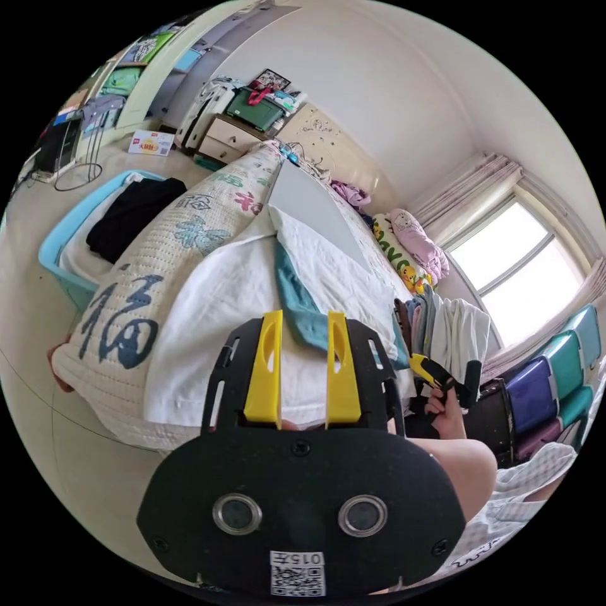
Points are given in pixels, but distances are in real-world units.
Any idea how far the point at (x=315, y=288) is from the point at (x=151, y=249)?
237 mm
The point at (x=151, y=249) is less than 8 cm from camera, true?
No
